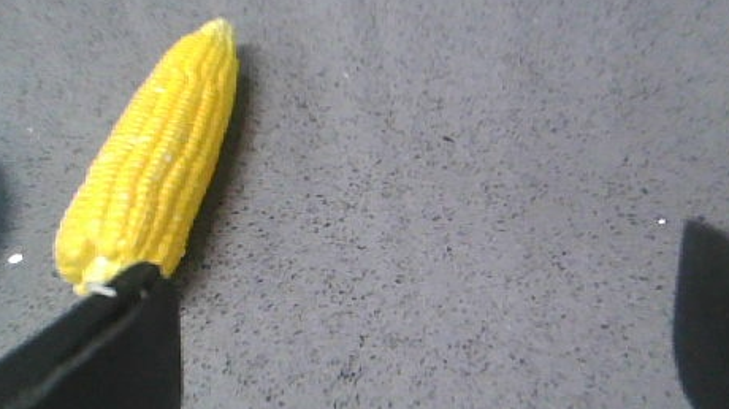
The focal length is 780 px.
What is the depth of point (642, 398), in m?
0.292
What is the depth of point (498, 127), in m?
0.406
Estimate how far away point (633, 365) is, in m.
0.302
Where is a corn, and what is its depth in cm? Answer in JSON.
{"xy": [130, 213], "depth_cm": 32.0}
